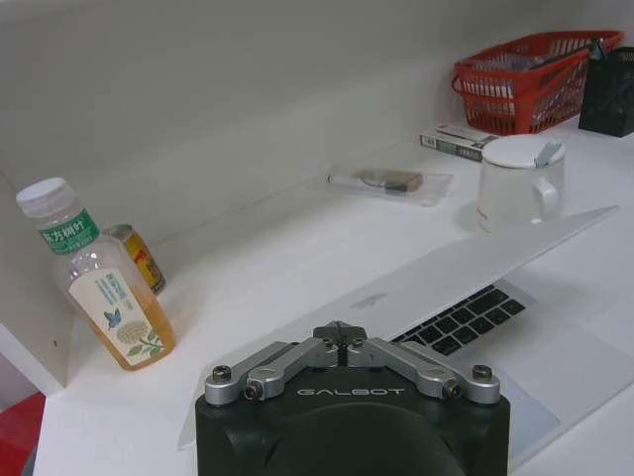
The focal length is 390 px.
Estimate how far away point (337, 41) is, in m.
0.61
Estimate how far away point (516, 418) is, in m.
0.28
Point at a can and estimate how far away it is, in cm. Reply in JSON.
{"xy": [151, 267], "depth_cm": 50.0}
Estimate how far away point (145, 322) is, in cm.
38.9
